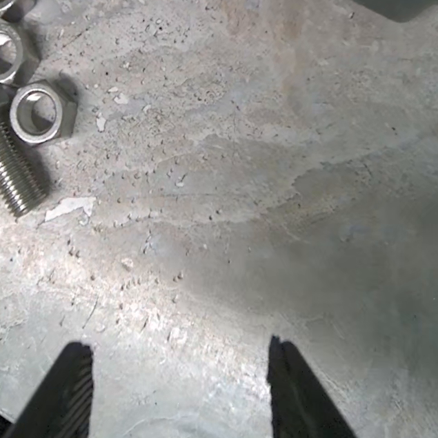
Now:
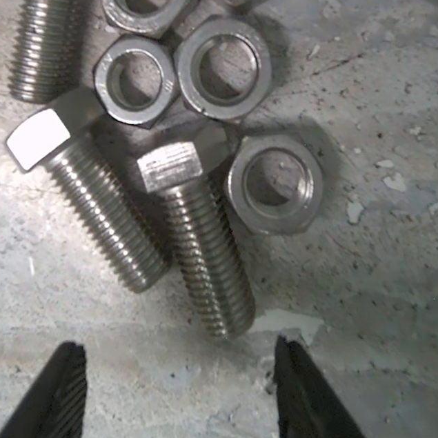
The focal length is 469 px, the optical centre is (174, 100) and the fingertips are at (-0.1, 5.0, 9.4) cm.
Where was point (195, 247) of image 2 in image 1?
out of view
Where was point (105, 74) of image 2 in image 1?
out of view
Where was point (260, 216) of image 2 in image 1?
[32, 133]
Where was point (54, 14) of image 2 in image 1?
out of view
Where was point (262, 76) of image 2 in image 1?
[19, 51]
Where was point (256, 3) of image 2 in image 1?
[22, 13]
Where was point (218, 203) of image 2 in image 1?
[6, 131]
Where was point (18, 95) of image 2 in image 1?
out of view
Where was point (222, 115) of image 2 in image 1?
[1, 80]
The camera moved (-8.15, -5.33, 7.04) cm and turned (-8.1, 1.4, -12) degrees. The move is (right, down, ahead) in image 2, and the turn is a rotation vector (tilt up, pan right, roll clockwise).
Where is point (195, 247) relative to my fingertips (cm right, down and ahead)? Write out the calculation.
Match in image 1: out of view, so can't triangulate
Estimated depth ≈ 11.5 cm
Right of the camera ≈ 0.5 cm
Down from the camera ≈ 3.4 cm
From the fingertips = (right, down, depth) - fingertips = (0.5, 3.4, 11.5) - (-0.1, 5.0, 9.4) = (0.6, -1.6, 2.1) cm
Between the fingers? no
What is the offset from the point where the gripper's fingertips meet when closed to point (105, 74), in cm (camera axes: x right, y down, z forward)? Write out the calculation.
Match in image 1: out of view, so can't triangulate
Estimated depth ≈ 12.2 cm
Right of the camera = (x - centre x) * depth / focal length = (105 - 174) * 12.2 / 469 = -1.8 cm
Down from the camera = (y - centre y) * depth / focal length = (74 - 100) * 12.2 / 469 = -0.7 cm
From the fingertips = (right, down, depth) - fingertips = (-1.8, -0.7, 12.2) - (-0.1, 5.0, 9.4) = (-1.7, -5.7, 2.8) cm
Between the fingers? no
